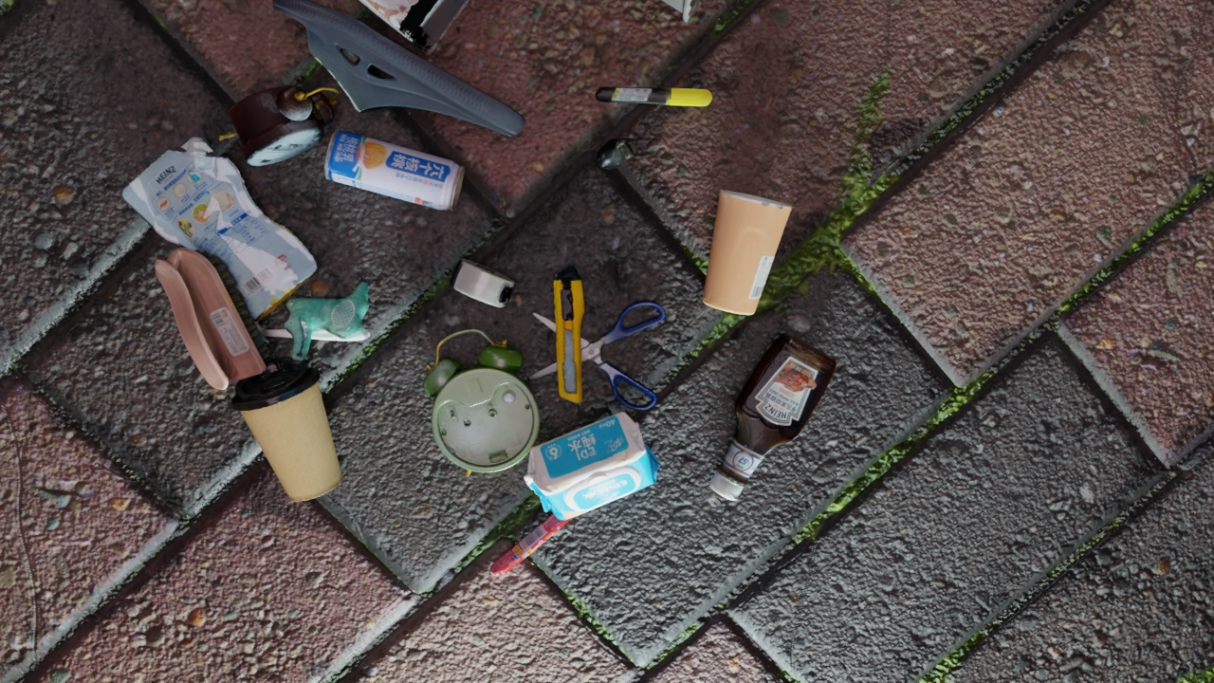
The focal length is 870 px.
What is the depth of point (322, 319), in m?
0.920
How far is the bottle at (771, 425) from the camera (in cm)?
98.0
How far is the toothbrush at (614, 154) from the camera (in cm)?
83.8
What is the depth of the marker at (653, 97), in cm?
92.9
